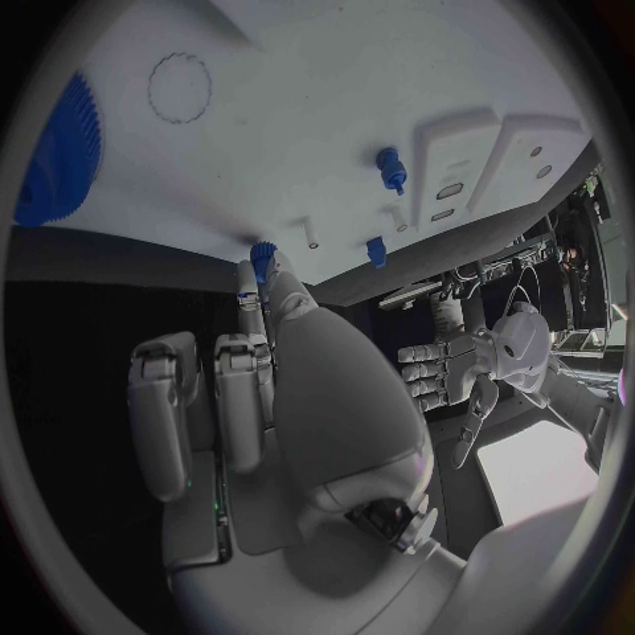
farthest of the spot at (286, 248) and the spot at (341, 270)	spot at (341, 270)
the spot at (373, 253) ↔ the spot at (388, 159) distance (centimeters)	11
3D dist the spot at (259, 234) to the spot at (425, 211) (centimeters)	15
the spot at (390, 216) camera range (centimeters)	15
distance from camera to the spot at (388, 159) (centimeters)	8
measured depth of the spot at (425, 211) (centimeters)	14
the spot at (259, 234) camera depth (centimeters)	13
